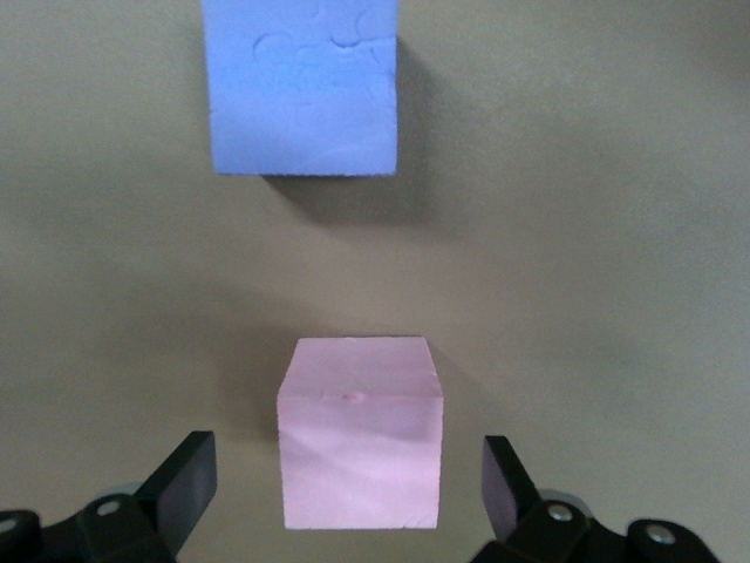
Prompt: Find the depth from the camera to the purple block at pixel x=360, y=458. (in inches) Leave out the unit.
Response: 6.3

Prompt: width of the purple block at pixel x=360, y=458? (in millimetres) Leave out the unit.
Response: 56

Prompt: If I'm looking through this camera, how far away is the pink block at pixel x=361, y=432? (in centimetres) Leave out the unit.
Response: 15.8

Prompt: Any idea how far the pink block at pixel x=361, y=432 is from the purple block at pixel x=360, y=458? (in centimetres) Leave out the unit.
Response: 1.0

